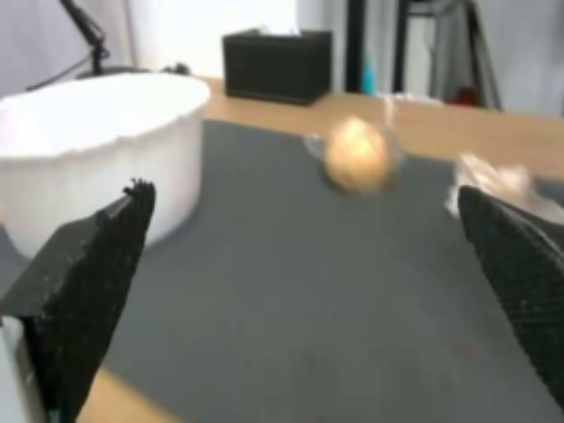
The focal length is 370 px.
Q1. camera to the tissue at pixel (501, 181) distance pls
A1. 15.4 inches

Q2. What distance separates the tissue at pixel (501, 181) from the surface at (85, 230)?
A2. 16.3 inches

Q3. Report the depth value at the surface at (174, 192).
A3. 13.6 inches

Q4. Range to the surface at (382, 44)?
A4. 52.5 inches

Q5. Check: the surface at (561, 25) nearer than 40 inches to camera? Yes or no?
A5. No

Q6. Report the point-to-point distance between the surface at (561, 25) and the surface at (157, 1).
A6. 100.6 inches

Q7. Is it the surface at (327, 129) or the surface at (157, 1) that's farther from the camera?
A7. The surface at (157, 1)

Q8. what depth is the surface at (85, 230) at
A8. 3.6 inches

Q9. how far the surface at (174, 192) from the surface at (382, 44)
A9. 46.5 inches

